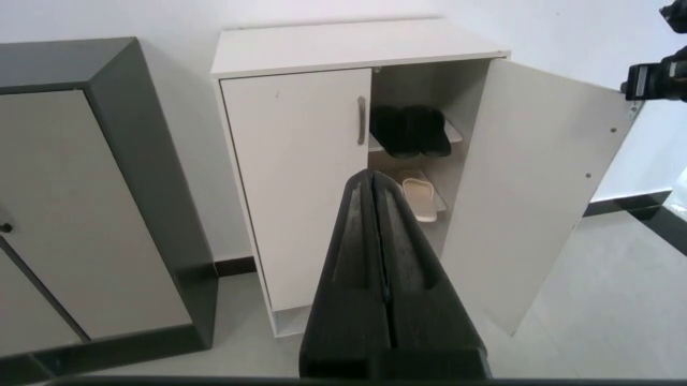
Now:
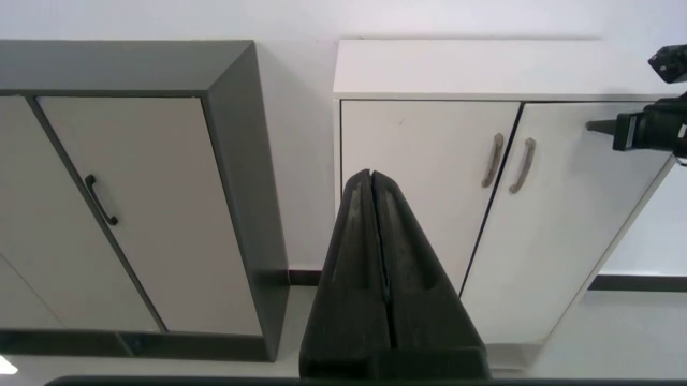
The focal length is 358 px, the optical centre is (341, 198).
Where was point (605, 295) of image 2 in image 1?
hidden
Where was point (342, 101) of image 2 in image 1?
[221, 81]
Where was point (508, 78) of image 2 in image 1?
[364, 51]
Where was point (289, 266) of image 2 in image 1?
[214, 258]
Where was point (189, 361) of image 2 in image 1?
[121, 369]
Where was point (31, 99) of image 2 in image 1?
out of view
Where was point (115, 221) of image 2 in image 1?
[9, 228]
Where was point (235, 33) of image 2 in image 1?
[116, 31]
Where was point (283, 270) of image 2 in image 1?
[209, 263]
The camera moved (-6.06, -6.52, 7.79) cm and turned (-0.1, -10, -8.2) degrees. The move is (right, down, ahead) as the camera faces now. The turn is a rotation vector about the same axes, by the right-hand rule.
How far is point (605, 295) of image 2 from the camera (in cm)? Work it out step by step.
Match in image 1: hidden, so can't triangulate
Estimated depth ≈ 109.7 cm
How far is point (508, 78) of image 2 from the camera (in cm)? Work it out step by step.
Match in image 1: (364, 51)
Lens distortion: small
Without the rotation = (364, 51) rotated by (0.1, 10, 8.2) degrees = (450, 55)
Parallax in x = 450 − 508 = -58 px
Pixels from centre = 450 − 341 = 109 px
Depth = (focal length × move right − pixels from centre × move ahead) / parallax = (358 × (-6.06) − 109 × 7.79) / (-58) = (-2169.48 − 849.11) / (-58) = -3018.59 / (-58) = 52.0 cm
